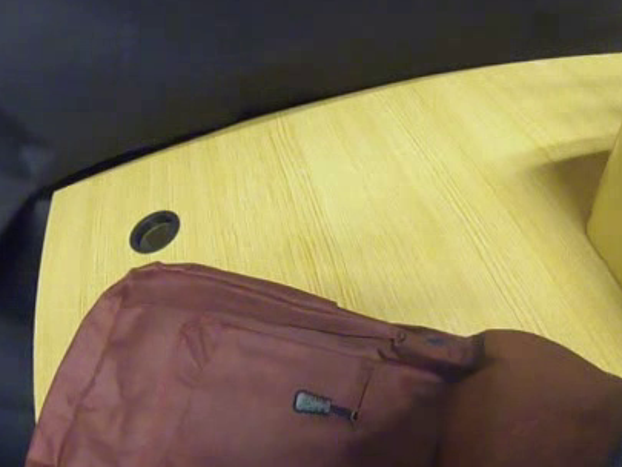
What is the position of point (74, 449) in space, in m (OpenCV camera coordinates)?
(-0.159, 0.141, 0.258)

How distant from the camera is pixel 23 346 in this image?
18.35 inches

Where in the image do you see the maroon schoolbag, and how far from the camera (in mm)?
[206, 466], 254 mm

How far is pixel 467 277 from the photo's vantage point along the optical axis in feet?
1.287

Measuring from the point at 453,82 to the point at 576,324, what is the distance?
39.0 cm

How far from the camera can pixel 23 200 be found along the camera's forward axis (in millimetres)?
531

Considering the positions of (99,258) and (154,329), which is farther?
(99,258)

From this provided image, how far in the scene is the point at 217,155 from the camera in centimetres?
55.8

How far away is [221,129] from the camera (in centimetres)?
58.6

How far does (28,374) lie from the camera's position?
453 mm

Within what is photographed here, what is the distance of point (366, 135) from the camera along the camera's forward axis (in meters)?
0.536

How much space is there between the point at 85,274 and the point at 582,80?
0.657 metres

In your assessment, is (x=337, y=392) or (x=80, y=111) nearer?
(x=337, y=392)

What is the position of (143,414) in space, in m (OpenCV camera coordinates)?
(-0.110, 0.119, 0.275)

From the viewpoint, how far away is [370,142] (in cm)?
52.8

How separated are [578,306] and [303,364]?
23.3 cm

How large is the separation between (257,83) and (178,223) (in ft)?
0.604
